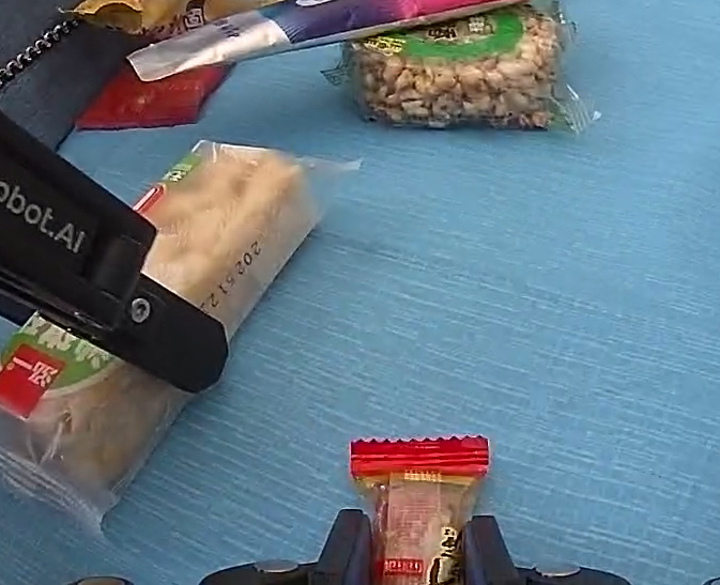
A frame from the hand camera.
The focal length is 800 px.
Along the viewing direction, how far away is point (224, 313)? Use millimetres.

211 mm

Could you work out the distance between point (200, 470) and point (224, 313)? Use millimetres.

43 mm

Tell me how far into the scene point (200, 470) sits, measured from the camera. Use millimetres.

193 mm

distance from camera to point (658, 552)? Use millimetres.

160 mm

Between point (658, 552) and point (687, 409), what's the distance? Use millimetres.

41 mm

How far away from the viewer does point (636, 480) sit? Use millimetres.

174 mm

